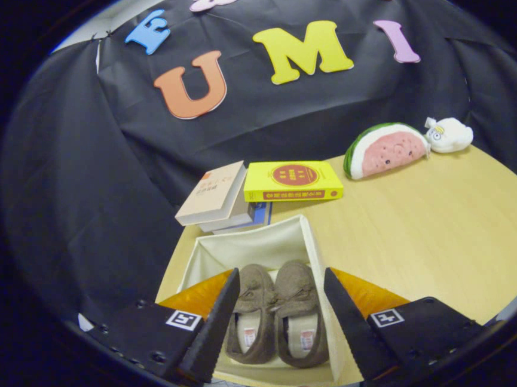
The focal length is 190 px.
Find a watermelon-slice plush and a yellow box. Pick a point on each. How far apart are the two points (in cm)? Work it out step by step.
Watermelon-slice plush: pixel (391, 144), depth ≈ 49.6 cm
Yellow box: pixel (282, 181), depth ≈ 49.9 cm
Offset in the image plane ≈ 34.5 cm
Depth offset = 49.9 - 49.6 = 0.3 cm
Straight-line distance = √(offset in the image plane² + depth offset²) = √(34.5² + 0.3²) = 34.5 cm
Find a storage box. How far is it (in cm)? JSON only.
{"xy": [277, 244], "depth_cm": 29.1}
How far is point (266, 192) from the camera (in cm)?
47.3
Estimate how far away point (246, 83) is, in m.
0.654
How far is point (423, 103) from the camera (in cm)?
67.7
